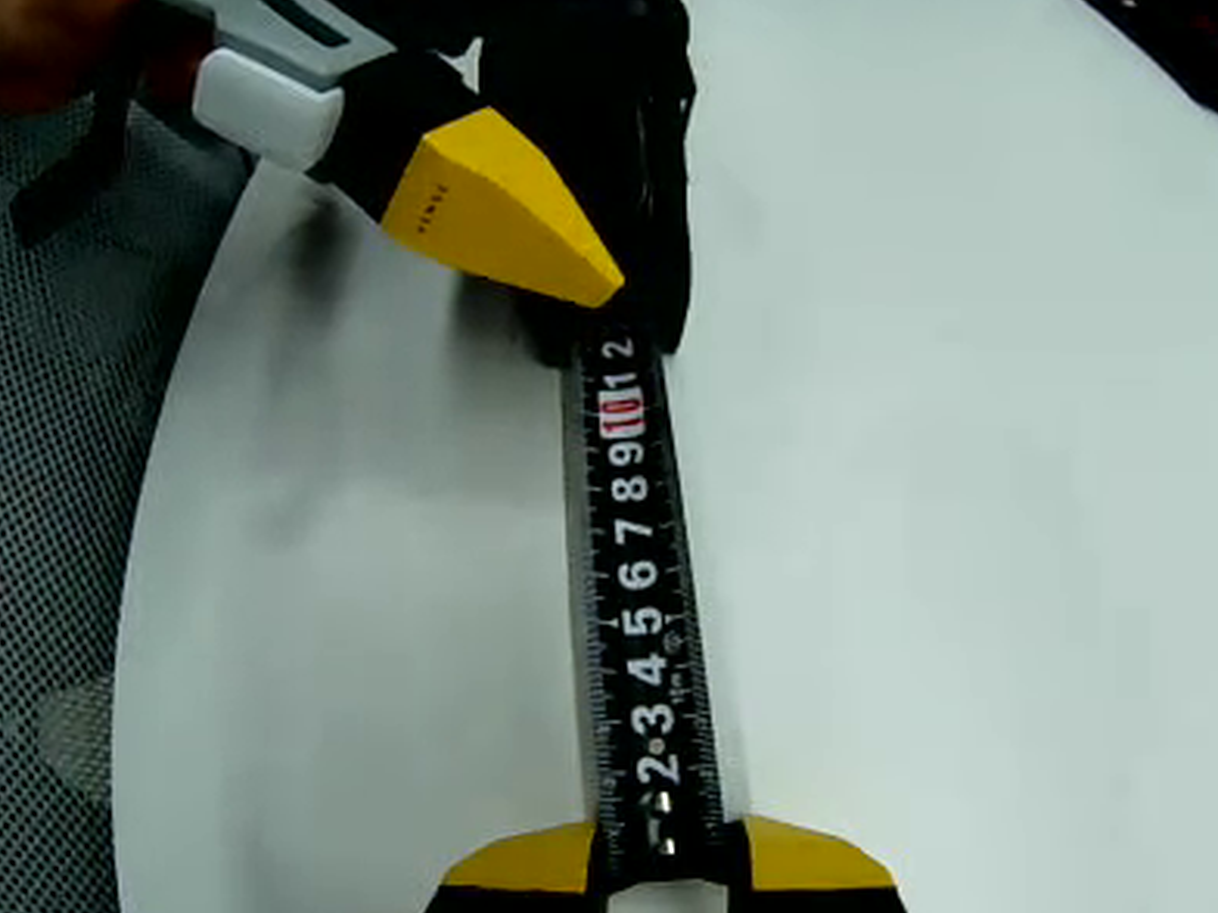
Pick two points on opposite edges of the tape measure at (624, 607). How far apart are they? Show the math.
Actual size ~ 2.2 cm
Endpoints: (580, 611), (695, 602)
Size in pixels = sqrt((695 - 580)**2 + (611 - 602)**2) = 115 px
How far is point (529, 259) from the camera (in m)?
0.13
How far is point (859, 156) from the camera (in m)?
0.20
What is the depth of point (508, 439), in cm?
16.4
